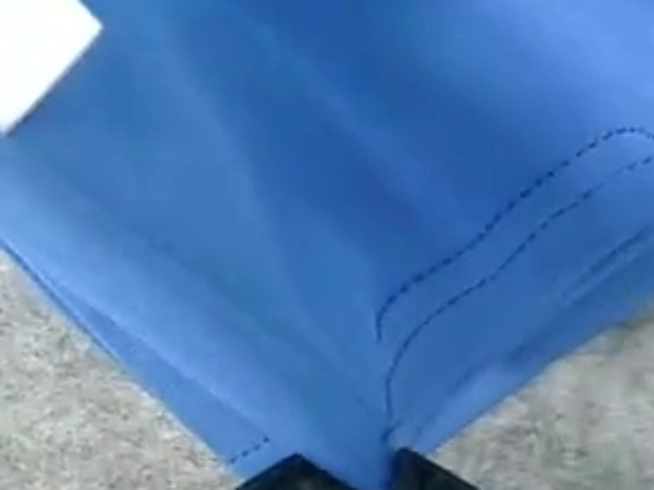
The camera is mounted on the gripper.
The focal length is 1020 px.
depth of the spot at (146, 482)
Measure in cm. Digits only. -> 21.3
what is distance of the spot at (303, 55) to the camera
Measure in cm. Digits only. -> 15.5
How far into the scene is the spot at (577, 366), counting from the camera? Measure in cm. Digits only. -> 18.4
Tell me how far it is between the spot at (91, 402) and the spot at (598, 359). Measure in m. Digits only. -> 0.099
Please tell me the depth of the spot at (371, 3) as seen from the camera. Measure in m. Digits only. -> 0.152
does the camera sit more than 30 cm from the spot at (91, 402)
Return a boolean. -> False
